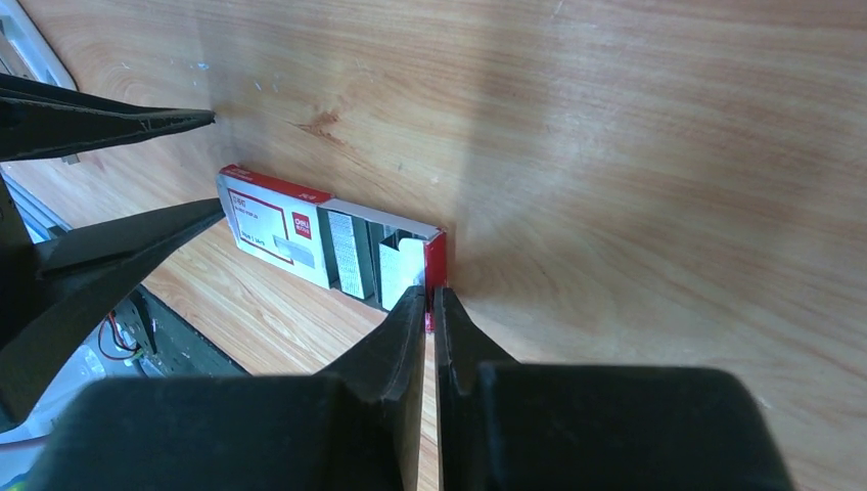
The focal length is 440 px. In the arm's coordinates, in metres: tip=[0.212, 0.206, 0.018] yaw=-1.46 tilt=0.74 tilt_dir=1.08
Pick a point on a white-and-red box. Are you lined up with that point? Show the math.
White-and-red box: at (278, 210)
Spot straight below the gripper: (441, 284)
Error right in the picture ≈ -0.071 m
Error up in the picture ≈ 0.015 m
Picture right, in the arm's axes = (cos(yaw), sin(yaw)) = (cos(-1.46), sin(-1.46)) = (0.111, -0.994)
Picture up, in the arm's axes = (-sin(yaw), cos(yaw)) = (0.994, 0.111)
Move = error right × picture right + error up × picture up = -0.071 × (0.111, -0.994) + 0.015 × (0.994, 0.111) = (0.007, 0.072) m
Goal = tip + move = (0.212, 0.206) + (0.007, 0.072) = (0.219, 0.278) m
Distance to move = √(0.007² + 0.072²) = 0.072 m
Lined up (within 0.02 m)? 0.072 ≥ 0.02, so no
